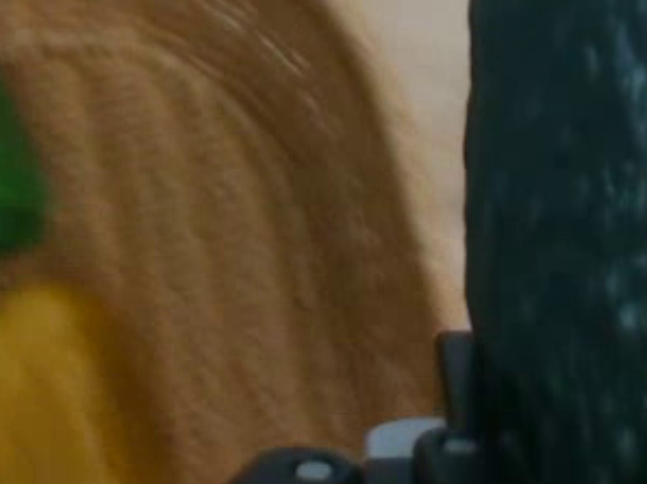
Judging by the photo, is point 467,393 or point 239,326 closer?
point 467,393

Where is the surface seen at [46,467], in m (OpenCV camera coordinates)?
(-0.080, 0.066, 0.391)

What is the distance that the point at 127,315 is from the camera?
427 millimetres

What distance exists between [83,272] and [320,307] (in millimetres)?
79

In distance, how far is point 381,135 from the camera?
0.384 m

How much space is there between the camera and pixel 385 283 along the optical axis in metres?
0.407

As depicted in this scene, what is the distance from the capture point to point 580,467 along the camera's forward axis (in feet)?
0.483

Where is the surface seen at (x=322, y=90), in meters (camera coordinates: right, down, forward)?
(0.000, -0.047, 0.403)

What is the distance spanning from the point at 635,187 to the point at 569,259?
1.0 cm

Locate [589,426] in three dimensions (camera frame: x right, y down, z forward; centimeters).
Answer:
(2.9, 2.0, 14.6)

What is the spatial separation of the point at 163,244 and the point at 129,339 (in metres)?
0.033

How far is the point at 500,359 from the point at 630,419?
0.016 meters

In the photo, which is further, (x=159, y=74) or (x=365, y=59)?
(x=159, y=74)

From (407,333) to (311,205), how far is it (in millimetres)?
55

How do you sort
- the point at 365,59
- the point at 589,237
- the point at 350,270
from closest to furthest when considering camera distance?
the point at 589,237
the point at 365,59
the point at 350,270

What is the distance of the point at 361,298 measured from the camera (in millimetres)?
417

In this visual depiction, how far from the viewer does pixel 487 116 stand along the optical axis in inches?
5.67

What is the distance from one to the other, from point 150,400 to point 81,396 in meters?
0.029

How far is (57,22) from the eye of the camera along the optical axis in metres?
0.439

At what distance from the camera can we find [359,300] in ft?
1.367

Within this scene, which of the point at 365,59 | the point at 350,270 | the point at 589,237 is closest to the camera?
the point at 589,237

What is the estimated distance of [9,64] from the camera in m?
0.443

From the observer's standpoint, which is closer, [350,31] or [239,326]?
[350,31]
